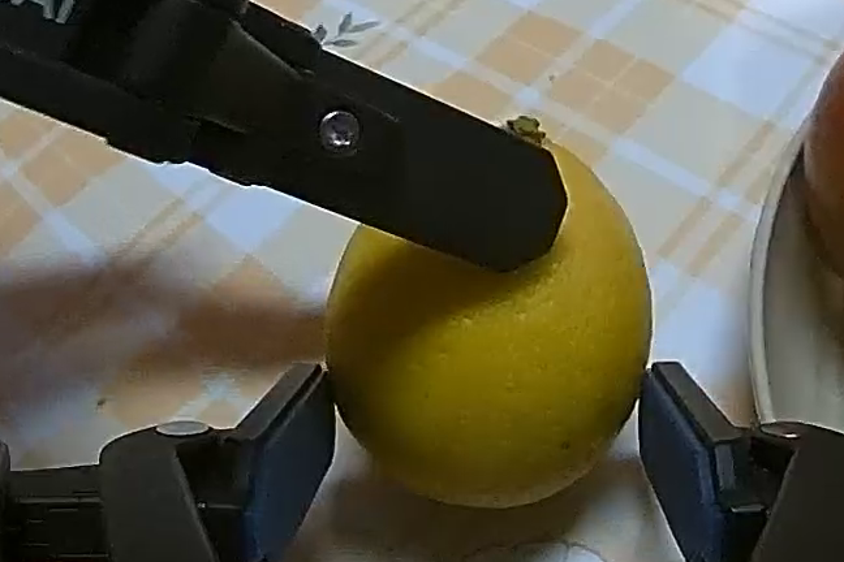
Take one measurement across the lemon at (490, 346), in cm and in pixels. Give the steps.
Physical span ≈ 4.7 cm
Opposite edges: (340, 410), (647, 280)
Span in pixels = sqrt((647 - 340)^2 + (410 - 280)^2) = 333 px
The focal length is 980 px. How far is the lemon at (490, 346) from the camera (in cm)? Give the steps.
Depth = focal length * physical span / span in pixels = 980 * 4.7 / 333 = 13.8 cm
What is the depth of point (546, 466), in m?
0.131
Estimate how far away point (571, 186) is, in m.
0.139
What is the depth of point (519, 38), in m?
0.266
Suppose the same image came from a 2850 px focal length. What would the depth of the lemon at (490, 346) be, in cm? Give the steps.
Depth = focal length * physical span / span in pixels = 2850 * 4.7 / 333 = 40.2 cm
